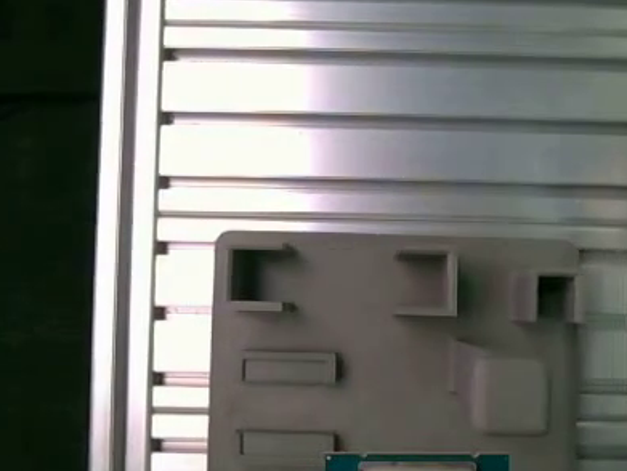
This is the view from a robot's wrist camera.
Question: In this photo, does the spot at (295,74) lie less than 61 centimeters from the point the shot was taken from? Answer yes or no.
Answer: Yes.

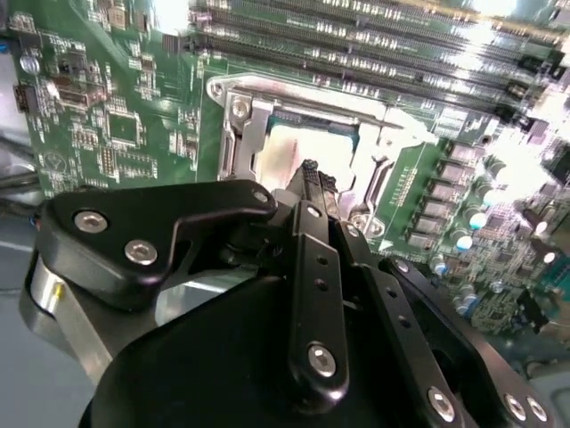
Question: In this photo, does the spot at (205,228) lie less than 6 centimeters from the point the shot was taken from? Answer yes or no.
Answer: No.

